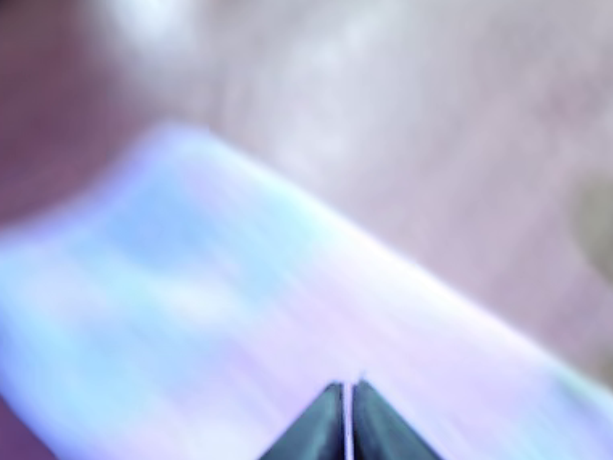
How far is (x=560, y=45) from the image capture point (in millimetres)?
368

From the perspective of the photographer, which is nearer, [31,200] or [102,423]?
[102,423]

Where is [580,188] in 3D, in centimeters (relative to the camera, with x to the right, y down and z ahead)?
(11.1, -1.7, 29.4)

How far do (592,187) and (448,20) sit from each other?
138 mm

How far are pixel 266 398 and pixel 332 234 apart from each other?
76mm

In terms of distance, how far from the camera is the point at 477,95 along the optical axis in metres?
0.340

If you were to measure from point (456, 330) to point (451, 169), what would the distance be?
0.084 metres

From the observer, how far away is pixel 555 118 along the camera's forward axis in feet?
1.072

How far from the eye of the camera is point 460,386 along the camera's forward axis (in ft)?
0.758

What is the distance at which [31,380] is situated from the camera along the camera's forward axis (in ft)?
0.759

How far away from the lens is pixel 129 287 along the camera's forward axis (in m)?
0.258

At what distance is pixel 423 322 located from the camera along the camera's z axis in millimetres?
250

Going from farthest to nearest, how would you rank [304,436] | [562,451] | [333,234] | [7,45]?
1. [7,45]
2. [333,234]
3. [562,451]
4. [304,436]

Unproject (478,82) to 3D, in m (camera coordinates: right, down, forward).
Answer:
(0.082, -0.070, 0.347)

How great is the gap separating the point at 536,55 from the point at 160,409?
0.835 feet

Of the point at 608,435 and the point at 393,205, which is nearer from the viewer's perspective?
the point at 608,435

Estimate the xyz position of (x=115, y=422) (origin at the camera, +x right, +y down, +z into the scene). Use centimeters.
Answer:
(-5.8, 5.8, 22.1)

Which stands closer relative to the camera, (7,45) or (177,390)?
(177,390)

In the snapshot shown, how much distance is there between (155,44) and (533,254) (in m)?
0.217

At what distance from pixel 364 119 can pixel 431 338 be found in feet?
0.402

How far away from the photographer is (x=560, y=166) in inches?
11.97

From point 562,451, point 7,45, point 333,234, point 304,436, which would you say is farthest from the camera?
point 7,45

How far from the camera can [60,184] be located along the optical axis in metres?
0.302
